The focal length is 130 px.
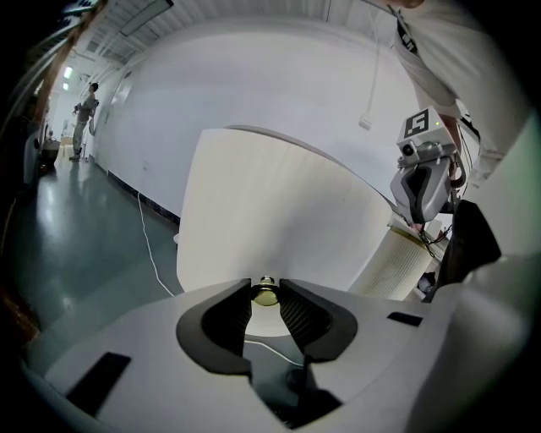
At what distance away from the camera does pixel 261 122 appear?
0.775 m

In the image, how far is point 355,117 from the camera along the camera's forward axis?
672 mm

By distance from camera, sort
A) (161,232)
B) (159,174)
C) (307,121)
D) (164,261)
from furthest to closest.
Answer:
1. (159,174)
2. (161,232)
3. (307,121)
4. (164,261)

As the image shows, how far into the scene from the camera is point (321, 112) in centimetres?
70.3

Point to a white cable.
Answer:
(150, 249)

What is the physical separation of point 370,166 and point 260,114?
856 millimetres

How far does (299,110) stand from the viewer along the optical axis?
2.370 ft

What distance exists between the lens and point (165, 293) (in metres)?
0.498

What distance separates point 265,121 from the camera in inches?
30.30

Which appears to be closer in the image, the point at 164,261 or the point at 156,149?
the point at 164,261

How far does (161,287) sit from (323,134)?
4.420 feet

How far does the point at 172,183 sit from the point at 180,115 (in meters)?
0.632

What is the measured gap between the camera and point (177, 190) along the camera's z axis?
97.0cm

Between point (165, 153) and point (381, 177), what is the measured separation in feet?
5.950

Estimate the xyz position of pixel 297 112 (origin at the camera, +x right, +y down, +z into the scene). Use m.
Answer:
(0.198, -0.714, 0.728)

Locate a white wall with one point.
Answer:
(254, 92)

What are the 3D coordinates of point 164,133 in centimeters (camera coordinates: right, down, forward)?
(-100.1, -79.7, 88.7)

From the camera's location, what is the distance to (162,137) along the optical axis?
898 mm

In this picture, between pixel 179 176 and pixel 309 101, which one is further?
pixel 179 176
